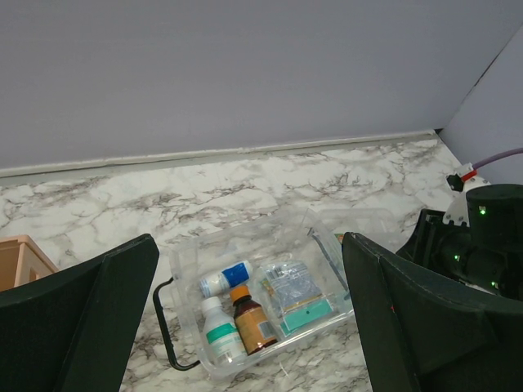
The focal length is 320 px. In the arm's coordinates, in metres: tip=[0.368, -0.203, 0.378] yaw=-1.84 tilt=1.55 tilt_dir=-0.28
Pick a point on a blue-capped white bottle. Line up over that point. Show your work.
Blue-capped white bottle: at (215, 283)
Going straight down, the gripper lands at: (216, 380)
Gap right in the picture ≈ -0.013 m
Gap up in the picture ≈ 0.121 m
Picture right, in the arm's axes = (cos(yaw), sin(yaw)) = (cos(-1.84), sin(-1.84)) = (-0.266, -0.964)
Picture up, in the arm's axes = (-sin(yaw), cos(yaw)) = (0.964, -0.266)
Move = gap right × picture right + gap up × picture up = -0.013 × (-0.266, -0.964) + 0.121 × (0.964, -0.266) = (0.120, -0.020) m
Goal = tip + move = (0.368, -0.203) + (0.120, -0.020) = (0.488, -0.223) m
Distance to move = √(0.120² + (-0.020)²) = 0.122 m
Lined up before moving (within 0.02 m)? 0.122 ≥ 0.02, so no
